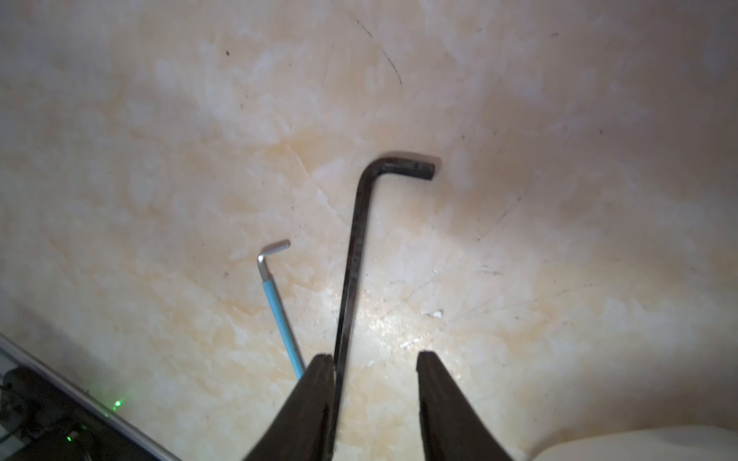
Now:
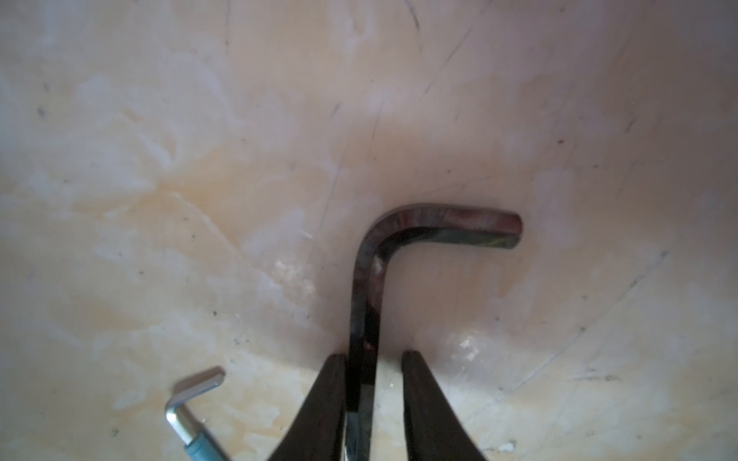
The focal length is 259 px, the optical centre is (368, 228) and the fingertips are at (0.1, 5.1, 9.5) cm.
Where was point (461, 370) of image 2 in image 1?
[413, 256]
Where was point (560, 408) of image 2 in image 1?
[468, 290]
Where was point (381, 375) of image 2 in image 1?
[370, 254]
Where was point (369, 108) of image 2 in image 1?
[378, 115]
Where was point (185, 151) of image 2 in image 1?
[296, 127]
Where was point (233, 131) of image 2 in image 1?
[318, 120]
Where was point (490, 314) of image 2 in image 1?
[429, 224]
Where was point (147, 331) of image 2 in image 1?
[257, 214]
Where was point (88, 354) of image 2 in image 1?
[226, 224]
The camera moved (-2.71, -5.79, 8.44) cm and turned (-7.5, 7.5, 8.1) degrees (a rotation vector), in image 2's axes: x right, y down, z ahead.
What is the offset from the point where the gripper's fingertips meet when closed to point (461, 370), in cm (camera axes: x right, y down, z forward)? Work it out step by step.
Match in image 1: (413, 256)
Lens distortion: small
Without the rotation = (413, 256) rotated by (7.5, -7.5, -8.1) degrees = (380, 218)
Disparity in y = 218 - 370 = -152 px
Pixels from centre = 218 - 228 = -10 px
Depth = (focal length * move down - pixels from centre * move ahead) / disparity = (259 * (-5.79) - (-10) * 8.44) / (-152) = (-1499.61 - (-84.4)) / (-152) = -1415.21 / (-152) = 9.3 cm
Right of the camera ~ 3.3 cm
Down from the camera ~ 4.8 cm
Offset = (right, down, depth) - fingertips = (3.3, 4.8, 9.3) - (0.1, 5.1, 9.5) = (3.2, -0.3, -0.2) cm
Between the fingers? maybe
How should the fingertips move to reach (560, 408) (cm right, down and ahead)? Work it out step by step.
Match in image 1: (468, 290)
Lens distortion: small
Without the rotation = (468, 290) rotated by (7.5, -7.5, -8.1) degrees = (434, 242)
Disparity in y = 242 - 408 = -166 px
Pixels from centre = 242 - 228 = 14 px
Depth = (focal length * move down - pixels from centre * move ahead) / disparity = (259 * (-5.79) - 14 * 8.44) / (-166) = (-1499.61 - 118.16) / (-166) = -1617.77 / (-166) = 9.7 cm
Right of the camera ~ 7.3 cm
Down from the camera ~ 6.4 cm
Offset = (right, down, depth) - fingertips = (7.3, 6.4, 9.7) - (0.1, 5.1, 9.5) = (7.2, 1.3, 0.2) cm
Between the fingers? no
